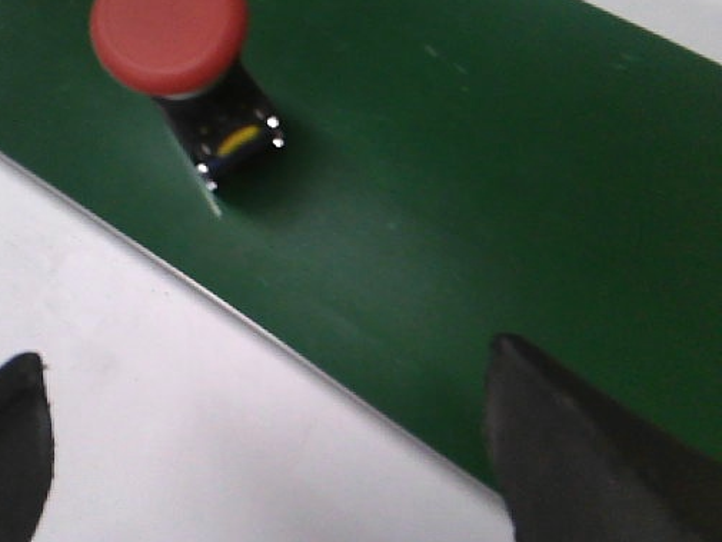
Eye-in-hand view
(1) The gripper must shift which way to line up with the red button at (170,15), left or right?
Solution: left
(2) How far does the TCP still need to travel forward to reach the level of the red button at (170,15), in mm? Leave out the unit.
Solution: 77
